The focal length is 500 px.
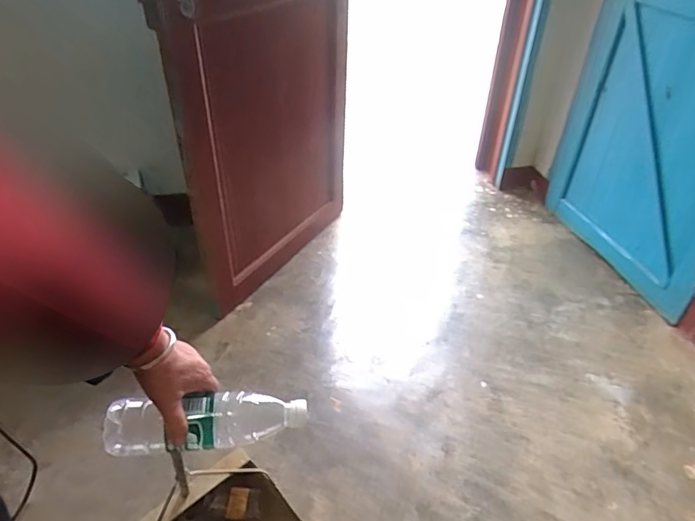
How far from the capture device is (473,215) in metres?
2.12

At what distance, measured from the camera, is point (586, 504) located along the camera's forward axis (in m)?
1.17

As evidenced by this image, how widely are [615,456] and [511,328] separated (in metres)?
0.47

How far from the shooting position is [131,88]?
5.071 ft

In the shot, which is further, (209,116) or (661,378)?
(661,378)

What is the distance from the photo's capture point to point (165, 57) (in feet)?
3.81

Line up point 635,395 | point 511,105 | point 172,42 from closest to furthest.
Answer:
point 172,42, point 635,395, point 511,105

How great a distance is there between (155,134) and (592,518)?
160.5 cm

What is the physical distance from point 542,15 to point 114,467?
2.01 metres

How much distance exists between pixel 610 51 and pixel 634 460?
118.4 cm

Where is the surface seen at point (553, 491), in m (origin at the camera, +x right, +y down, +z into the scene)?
(0.499, 0.559, 1.196)

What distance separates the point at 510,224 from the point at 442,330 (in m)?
0.72

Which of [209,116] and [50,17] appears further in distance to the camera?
[50,17]

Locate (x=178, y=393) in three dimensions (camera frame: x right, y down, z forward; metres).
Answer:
(-0.186, 0.147, 0.550)

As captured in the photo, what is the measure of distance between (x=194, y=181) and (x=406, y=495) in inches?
39.88

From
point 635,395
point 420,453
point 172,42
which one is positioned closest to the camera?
point 172,42

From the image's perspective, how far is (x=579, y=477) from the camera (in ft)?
4.01

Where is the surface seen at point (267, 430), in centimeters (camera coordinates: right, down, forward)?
(-9.7, 20.7, 60.8)

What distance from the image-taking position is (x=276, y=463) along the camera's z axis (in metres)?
1.23

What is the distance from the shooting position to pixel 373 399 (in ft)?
4.58

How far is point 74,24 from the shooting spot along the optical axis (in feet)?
4.82

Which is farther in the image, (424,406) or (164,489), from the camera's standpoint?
(424,406)

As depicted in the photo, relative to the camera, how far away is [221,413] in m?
0.59
